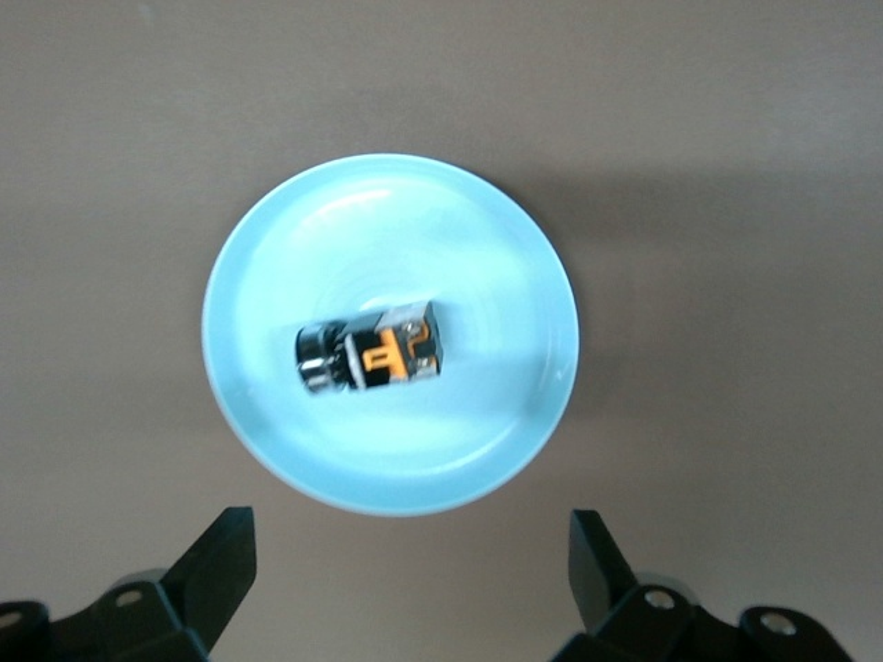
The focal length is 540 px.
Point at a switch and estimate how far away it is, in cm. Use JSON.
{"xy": [373, 353], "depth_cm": 24.7}
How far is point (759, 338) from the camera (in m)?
0.28
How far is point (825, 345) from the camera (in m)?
0.28
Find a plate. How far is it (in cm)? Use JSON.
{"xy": [455, 219], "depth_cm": 25.8}
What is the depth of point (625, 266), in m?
0.27
